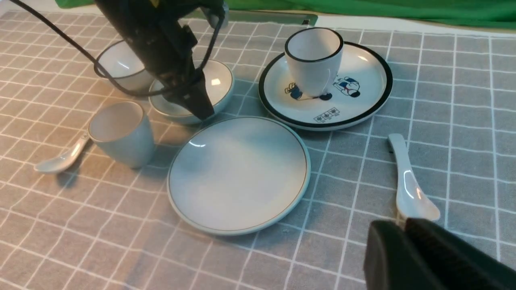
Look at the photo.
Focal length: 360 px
[request] 1.5in of clearance, enough for the cup at column 119, row 128?
[reply] Nope.
[request] Along the viewing direction, how far away is the spoon at column 54, row 165? Use inches. A rough figure will do. Just the number.
[reply] 21
[request] What's the depth of the cup at column 119, row 128 in this frame? Use inches. A rough figure will do. Just the number.
[reply] 19
